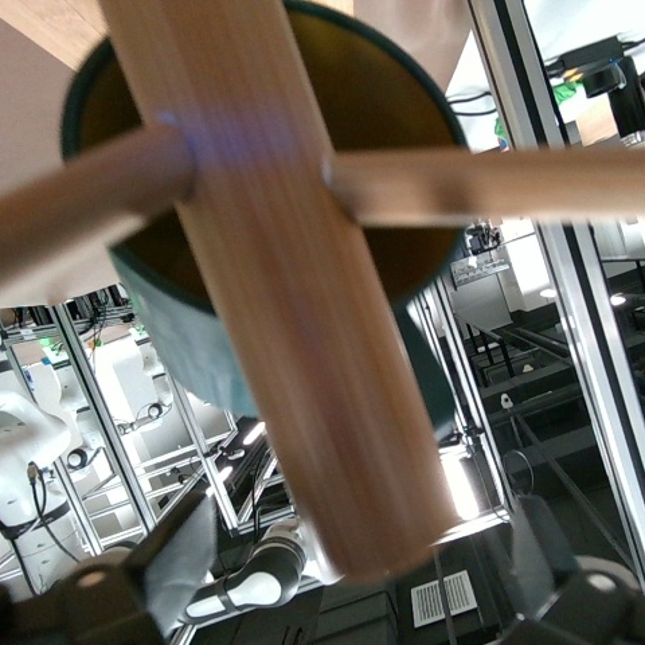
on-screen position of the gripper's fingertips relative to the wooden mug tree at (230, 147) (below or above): Below.
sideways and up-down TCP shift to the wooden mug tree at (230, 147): 1 cm left, then 9 cm up.
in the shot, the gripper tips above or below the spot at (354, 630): Above.
